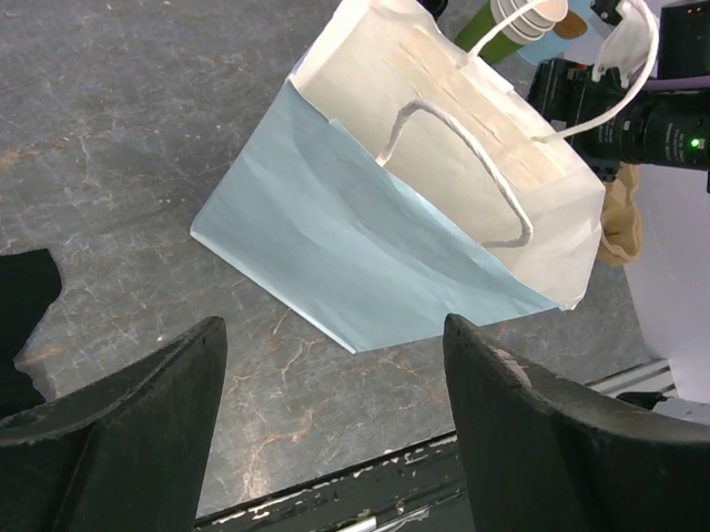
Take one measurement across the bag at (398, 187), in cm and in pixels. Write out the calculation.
Real span ≈ 20.3 cm
Edges: (276, 99), (564, 308)
Span in the image = √((564 − 276)² + (308 − 99)²) = 356 px
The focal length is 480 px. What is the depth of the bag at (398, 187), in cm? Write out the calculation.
Distance = focal length × real span / span in the image = 480 × 20.3 / 356 = 27.4 cm
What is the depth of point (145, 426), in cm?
8.6
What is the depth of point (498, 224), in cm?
38.7
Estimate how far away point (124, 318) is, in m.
0.423
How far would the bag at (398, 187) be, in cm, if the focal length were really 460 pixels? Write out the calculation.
Distance = focal length × real span / span in the image = 460 × 20.3 / 356 = 26.2 cm
